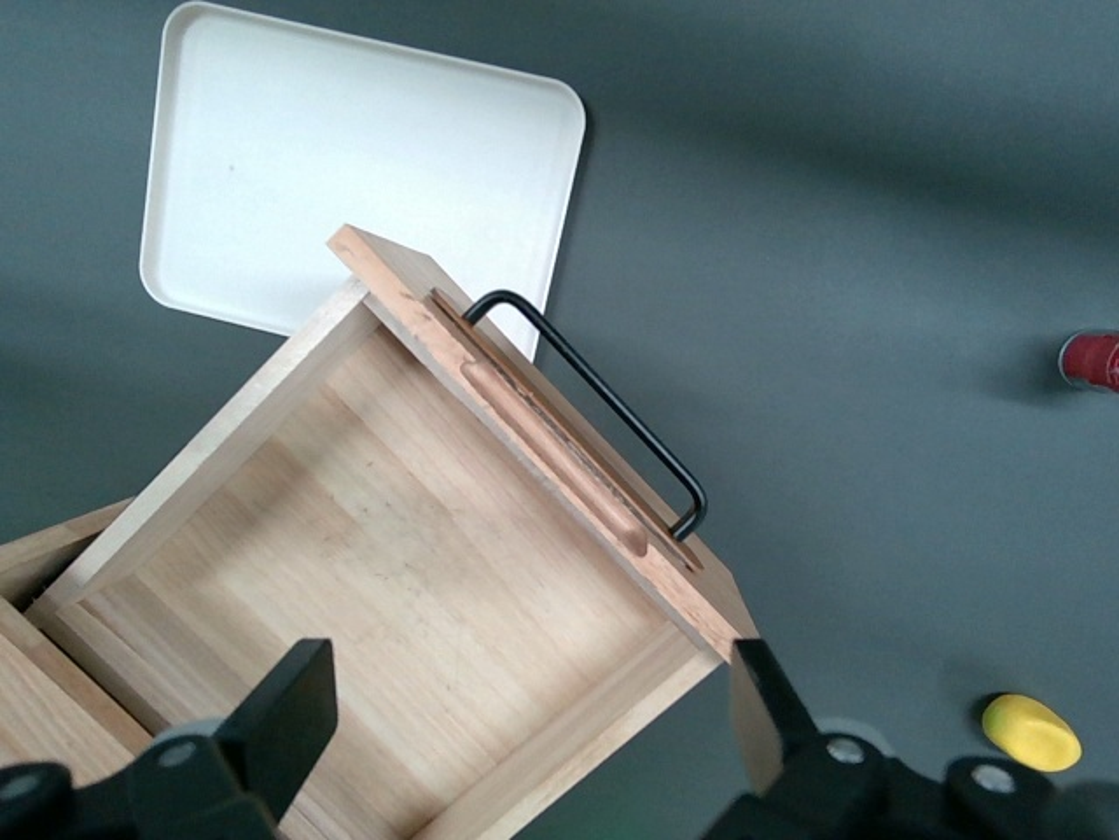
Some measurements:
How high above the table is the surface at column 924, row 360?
0.0 cm
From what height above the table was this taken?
61.0 cm
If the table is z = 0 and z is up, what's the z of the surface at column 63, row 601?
28.1 cm
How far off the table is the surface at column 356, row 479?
20.7 cm
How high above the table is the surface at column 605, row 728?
27.0 cm
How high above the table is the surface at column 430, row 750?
21.5 cm
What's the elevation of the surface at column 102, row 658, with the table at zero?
27.7 cm
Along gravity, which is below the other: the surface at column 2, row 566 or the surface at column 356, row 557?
the surface at column 356, row 557
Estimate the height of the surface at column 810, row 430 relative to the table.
0.0 cm
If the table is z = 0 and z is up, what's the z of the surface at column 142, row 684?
27.2 cm
